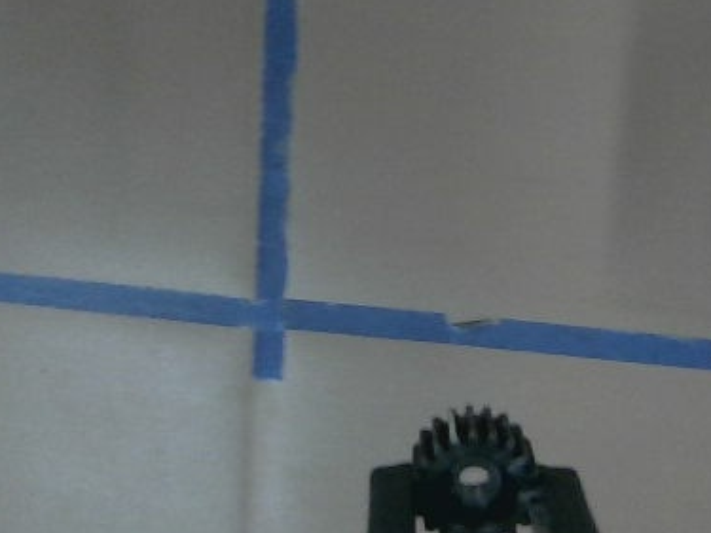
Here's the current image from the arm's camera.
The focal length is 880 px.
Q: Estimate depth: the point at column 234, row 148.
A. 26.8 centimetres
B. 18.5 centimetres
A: A
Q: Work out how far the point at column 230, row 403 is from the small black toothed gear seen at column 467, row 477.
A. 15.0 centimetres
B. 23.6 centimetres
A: A
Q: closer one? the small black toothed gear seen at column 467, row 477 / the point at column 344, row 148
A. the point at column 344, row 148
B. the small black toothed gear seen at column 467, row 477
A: B
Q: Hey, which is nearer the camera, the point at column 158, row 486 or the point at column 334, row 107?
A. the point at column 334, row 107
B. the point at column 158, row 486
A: A
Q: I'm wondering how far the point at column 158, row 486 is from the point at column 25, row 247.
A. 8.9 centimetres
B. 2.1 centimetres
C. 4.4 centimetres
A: A
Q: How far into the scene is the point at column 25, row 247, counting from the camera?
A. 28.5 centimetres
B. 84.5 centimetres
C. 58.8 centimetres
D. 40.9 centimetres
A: A
